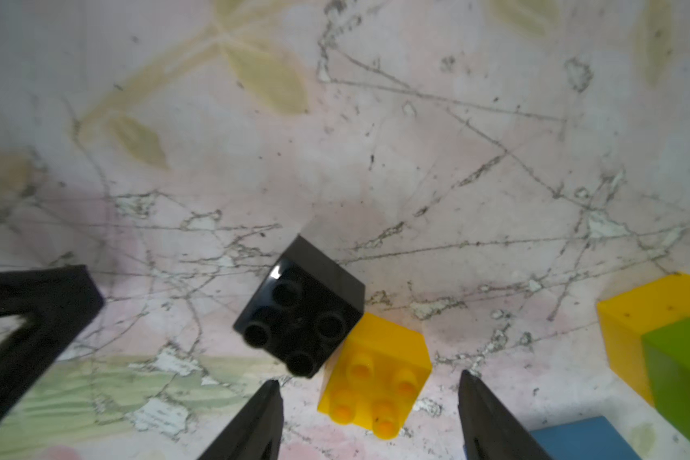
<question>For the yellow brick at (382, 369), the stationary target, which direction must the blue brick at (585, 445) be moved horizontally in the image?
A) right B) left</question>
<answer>B</answer>
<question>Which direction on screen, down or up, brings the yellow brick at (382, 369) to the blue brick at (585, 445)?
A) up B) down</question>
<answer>B</answer>
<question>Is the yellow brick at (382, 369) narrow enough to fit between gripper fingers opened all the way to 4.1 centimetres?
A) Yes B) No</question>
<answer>A</answer>
